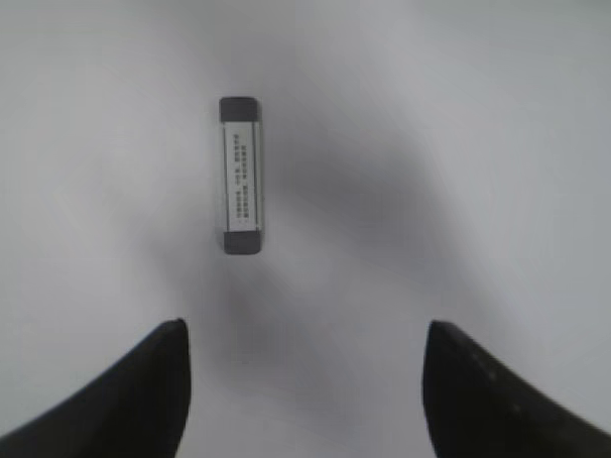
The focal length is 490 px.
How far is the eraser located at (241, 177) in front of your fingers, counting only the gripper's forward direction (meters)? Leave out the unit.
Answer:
0.093
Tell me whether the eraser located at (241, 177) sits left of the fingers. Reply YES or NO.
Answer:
YES
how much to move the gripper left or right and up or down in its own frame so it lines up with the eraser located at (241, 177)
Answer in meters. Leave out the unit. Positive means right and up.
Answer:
(-0.025, 0.022)
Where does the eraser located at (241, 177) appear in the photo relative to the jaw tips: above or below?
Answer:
above
